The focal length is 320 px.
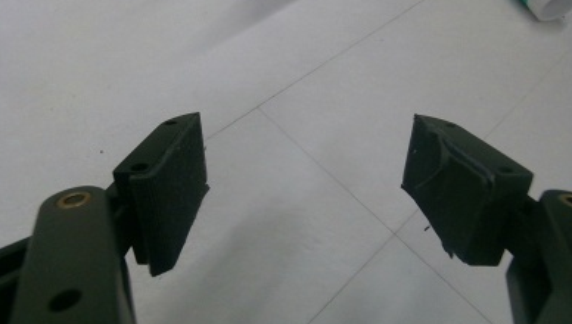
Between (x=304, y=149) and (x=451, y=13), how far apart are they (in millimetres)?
151

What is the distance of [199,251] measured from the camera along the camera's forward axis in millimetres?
129

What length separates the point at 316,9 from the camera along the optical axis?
21.6cm

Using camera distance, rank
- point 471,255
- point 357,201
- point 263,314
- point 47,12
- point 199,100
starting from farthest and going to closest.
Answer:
point 47,12
point 199,100
point 357,201
point 263,314
point 471,255

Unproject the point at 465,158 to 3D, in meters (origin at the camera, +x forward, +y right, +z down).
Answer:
(0.082, 0.046, -0.001)

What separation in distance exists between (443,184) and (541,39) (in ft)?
0.610

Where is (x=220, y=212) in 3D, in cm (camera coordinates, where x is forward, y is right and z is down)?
(13.8, -2.8, 2.2)

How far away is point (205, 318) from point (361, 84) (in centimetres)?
14.0

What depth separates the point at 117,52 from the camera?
0.189 metres

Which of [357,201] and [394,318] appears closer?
[394,318]

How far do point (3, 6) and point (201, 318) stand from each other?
23.8 cm

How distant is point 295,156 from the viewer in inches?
6.10

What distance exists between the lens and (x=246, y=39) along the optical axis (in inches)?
7.86

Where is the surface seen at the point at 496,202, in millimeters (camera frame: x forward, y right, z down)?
(76, 50, 10)

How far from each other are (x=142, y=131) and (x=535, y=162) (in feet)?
0.643

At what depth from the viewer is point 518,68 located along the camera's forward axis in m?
0.190

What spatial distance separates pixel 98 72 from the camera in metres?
0.180

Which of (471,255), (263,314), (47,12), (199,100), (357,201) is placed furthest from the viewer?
(47,12)

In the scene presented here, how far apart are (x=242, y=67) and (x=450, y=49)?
12.8cm

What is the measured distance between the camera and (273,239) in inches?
5.24

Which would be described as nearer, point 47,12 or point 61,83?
point 61,83

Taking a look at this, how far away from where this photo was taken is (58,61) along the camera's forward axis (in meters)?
0.184
